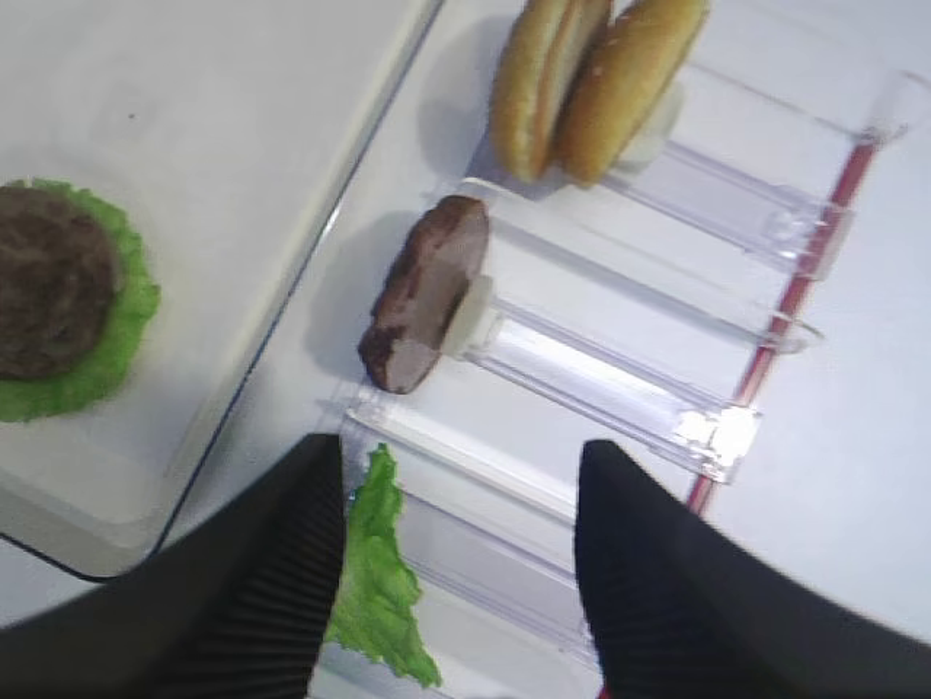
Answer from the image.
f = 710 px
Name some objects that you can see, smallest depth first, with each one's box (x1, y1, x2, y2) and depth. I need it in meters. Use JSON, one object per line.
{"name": "bread bun", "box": [556, 0, 708, 186], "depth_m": 0.272}
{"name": "bread bun", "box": [489, 0, 611, 182], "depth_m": 0.273}
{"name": "green lettuce leaf", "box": [326, 444, 442, 687], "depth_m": 0.278}
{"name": "brown burger patty", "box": [0, 186, 118, 380], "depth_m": 0.325}
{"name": "green lettuce leaf", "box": [0, 179, 160, 422], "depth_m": 0.341}
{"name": "white tray", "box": [0, 0, 433, 578], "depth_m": 0.369}

